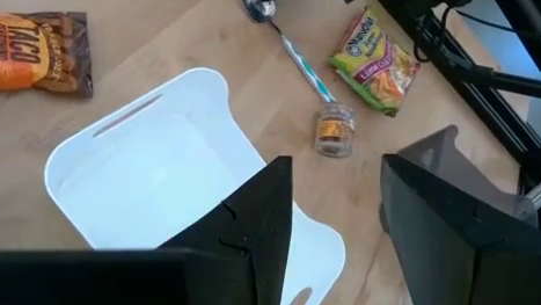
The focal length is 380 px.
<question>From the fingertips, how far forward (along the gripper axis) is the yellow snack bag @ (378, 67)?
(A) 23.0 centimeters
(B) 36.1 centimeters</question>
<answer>B</answer>
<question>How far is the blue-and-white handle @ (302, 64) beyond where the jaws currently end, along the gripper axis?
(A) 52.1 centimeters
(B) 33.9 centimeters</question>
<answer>B</answer>
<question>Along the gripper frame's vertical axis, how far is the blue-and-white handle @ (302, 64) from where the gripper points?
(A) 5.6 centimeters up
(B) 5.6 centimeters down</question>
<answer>B</answer>
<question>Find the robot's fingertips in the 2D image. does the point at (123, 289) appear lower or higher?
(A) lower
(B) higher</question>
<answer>A</answer>
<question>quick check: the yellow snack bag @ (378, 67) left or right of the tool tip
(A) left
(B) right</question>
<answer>B</answer>
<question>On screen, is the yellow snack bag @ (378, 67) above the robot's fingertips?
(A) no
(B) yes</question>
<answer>B</answer>
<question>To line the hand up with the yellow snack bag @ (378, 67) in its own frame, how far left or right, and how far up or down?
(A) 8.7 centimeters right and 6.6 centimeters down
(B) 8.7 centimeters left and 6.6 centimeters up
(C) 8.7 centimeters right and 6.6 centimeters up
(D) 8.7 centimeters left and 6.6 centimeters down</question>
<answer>A</answer>
